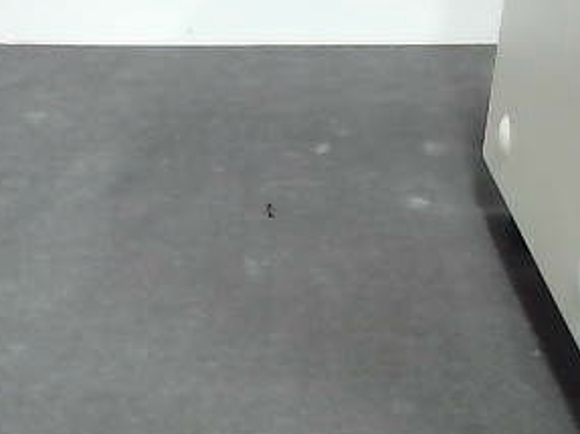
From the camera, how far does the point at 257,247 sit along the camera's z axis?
433mm

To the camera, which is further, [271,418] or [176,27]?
[176,27]

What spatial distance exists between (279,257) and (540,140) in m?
0.13

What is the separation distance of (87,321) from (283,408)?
99 millimetres

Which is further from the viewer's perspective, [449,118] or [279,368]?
[449,118]

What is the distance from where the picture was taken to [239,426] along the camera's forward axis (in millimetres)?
315

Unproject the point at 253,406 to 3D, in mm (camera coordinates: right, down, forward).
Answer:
(-13, 69, 326)

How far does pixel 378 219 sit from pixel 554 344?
0.410 ft

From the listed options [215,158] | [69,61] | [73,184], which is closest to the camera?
[73,184]

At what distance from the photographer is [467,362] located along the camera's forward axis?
35.1 centimetres

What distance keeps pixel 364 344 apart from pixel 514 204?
8.9cm

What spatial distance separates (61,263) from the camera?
41.8 cm

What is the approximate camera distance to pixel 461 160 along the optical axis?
0.52 meters

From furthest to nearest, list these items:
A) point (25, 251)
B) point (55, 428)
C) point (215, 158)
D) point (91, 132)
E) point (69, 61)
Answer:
point (69, 61)
point (91, 132)
point (215, 158)
point (25, 251)
point (55, 428)

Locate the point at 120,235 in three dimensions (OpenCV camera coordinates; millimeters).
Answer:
(-82, 9, 443)

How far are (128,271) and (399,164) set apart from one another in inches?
7.06

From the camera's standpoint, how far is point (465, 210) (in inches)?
18.36

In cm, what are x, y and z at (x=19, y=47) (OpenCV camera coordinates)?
(-20.6, -12.8, 71.3)

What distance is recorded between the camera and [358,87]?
2.075 ft

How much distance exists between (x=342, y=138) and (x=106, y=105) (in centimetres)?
16.0

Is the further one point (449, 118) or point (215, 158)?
point (449, 118)

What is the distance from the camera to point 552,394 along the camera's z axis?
333 mm

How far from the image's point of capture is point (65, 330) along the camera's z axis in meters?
0.37
